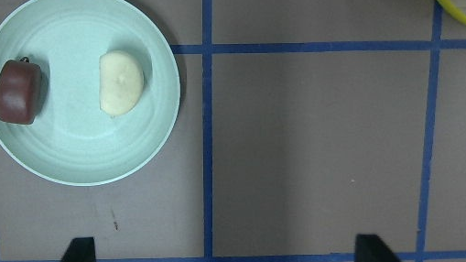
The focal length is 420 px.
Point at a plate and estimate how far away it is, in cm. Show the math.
Pixel: (73, 145)
Endpoints: (8, 16), (150, 157)
Span in pixels = √((150 - 8)² + (157 - 16)²) = 200 px
Physical span ≈ 20.1 cm
Distance = focal length · physical span / span in pixels = 420 · 20.1 / 200 = 42.2 cm
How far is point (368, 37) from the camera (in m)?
0.45
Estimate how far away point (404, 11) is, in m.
0.44
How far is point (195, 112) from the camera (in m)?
0.46
